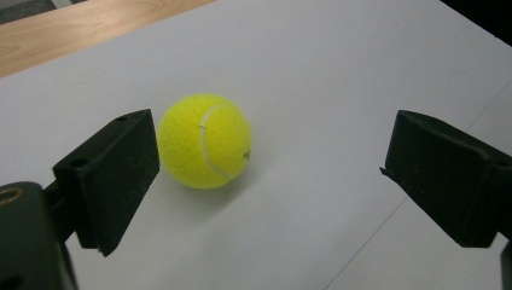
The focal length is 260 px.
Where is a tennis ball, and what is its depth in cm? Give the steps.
Location: (203, 134)
Endpoints: (204, 94), (204, 187)
Size in pixels = 187 - 94 = 93 px
Real size ~ 6.1 cm
Distance from the camera = focal length * real size / size in pixels = 260 * 6.1 / 93 = 17.1 cm
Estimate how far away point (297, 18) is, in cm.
32.3
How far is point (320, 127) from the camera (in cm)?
24.5
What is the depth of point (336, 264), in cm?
18.7
